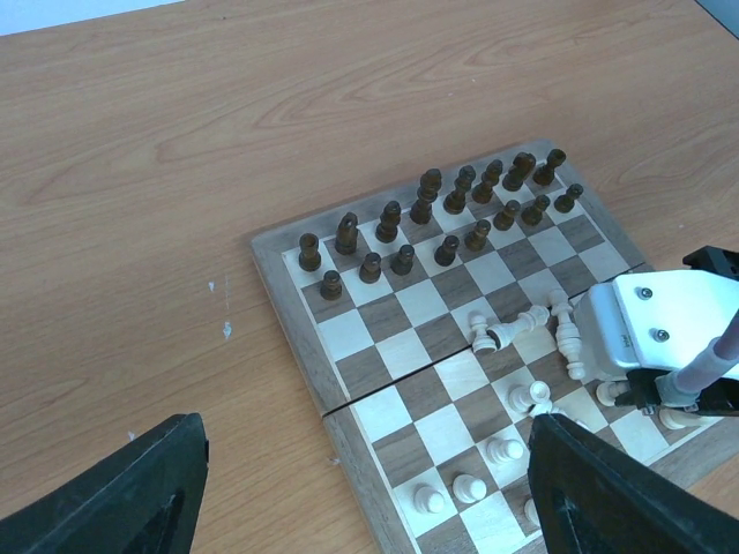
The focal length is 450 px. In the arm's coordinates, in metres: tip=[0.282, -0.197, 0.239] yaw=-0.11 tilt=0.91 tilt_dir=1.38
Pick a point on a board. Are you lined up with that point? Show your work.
Board: pixel (355, 343)
Spot straight below the gripper: (332, 486)
Error right in the image ≈ 0.012 m
Error up in the image ≈ 0.090 m
Image right, in the arm's axes = (cos(yaw), sin(yaw)) = (cos(-0.11), sin(-0.11)) = (0.994, -0.110)
Image up, in the arm's axes = (-sin(yaw), cos(yaw)) = (0.110, 0.994)
Move = error right · image right + error up · image up = 0.012 · (0.994, -0.110) + 0.090 · (0.110, 0.994) = (0.022, 0.088) m
New position = tip + move = (0.282, -0.197) + (0.022, 0.088) = (0.304, -0.109) m
Distance to move = √(0.022² + 0.088²) = 0.091 m
Lined up (within 0.02 m)? 0.091 ≥ 0.02, so no
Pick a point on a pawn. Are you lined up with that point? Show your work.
Pawn: pixel (566, 202)
Spot straight below the gripper: (332, 486)
Error right in the image ≈ 0.184 m
Error up in the image ≈ 0.212 m
Image right, in the arm's axes = (cos(yaw), sin(yaw)) = (cos(-0.11), sin(-0.11)) = (0.994, -0.110)
Image up, in the arm's axes = (-sin(yaw), cos(yaw)) = (0.110, 0.994)
Move = error right · image right + error up · image up = 0.184 · (0.994, -0.110) + 0.212 · (0.110, 0.994) = (0.206, 0.190) m
New position = tip + move = (0.282, -0.197) + (0.206, 0.190) = (0.488, -0.007) m
Distance to move = √(0.206² + 0.190²) = 0.280 m
Lined up (within 0.02 m)? 0.280 ≥ 0.02, so no
